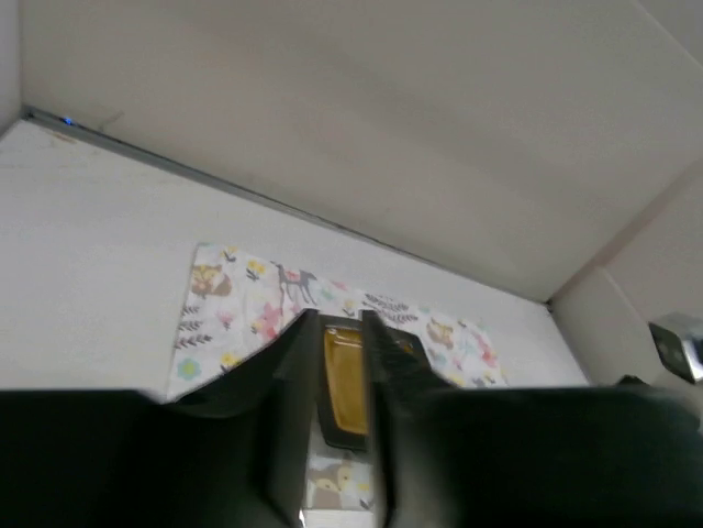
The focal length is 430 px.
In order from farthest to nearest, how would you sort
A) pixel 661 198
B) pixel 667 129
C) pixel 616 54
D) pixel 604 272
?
pixel 604 272
pixel 661 198
pixel 667 129
pixel 616 54

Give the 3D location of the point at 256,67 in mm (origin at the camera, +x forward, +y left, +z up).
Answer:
(638, 147, 302)

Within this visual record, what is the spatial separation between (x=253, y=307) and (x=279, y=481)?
0.53 meters

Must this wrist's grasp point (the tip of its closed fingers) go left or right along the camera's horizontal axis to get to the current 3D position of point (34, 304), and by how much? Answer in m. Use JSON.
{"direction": "left", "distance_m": 0.323}

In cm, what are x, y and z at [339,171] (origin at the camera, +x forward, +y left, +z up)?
(77.8, 2.7, 17.9)

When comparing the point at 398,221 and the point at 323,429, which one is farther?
the point at 398,221

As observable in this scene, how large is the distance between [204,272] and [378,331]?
0.51 meters

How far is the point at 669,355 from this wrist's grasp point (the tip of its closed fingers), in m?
0.29

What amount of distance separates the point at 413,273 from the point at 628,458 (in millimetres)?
832

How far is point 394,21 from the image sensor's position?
61.9 cm

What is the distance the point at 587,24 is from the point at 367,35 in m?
0.34

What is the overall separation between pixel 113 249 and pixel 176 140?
24.9 centimetres

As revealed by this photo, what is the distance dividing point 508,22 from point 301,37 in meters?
0.31

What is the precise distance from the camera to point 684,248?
2.832ft

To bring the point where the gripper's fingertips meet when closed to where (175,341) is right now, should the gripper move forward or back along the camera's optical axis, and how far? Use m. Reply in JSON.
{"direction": "forward", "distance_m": 0.337}

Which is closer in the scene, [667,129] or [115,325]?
[115,325]

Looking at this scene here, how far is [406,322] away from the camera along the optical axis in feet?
2.39

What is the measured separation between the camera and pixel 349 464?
48.8cm

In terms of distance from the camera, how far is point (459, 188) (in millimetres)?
840

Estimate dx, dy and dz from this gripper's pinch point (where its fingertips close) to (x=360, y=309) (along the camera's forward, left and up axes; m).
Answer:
(0.543, -0.016, -0.047)

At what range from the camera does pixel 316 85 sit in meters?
0.67

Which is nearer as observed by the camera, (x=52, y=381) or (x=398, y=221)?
(x=52, y=381)

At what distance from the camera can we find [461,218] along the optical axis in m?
0.89

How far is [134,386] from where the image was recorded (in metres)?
0.43

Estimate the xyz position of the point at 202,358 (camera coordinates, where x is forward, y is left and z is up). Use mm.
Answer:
(490, 174, -100)

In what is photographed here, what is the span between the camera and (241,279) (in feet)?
1.99

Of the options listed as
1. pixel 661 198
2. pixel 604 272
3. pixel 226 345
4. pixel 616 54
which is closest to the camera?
pixel 226 345
